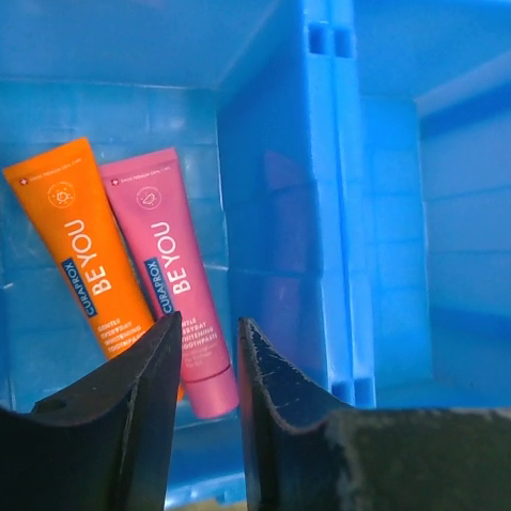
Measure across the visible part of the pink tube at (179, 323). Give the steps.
Physical size ≈ 14.8 cm
Opposite edges: (137, 157), (204, 417)
Size in the image = sqrt((204 - 137)^2 + (417 - 157)^2) = 268 px
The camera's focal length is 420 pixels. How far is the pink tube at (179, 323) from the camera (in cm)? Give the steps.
Distance from the camera = focal length * physical size / size in the image = 420 * 14.8 / 268 = 23.2 cm
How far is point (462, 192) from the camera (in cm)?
27.0
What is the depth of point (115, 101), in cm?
23.6
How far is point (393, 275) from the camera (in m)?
0.295
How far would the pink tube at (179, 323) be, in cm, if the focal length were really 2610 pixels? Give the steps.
Distance from the camera = focal length * physical size / size in the image = 2610 * 14.8 / 268 = 144.1 cm
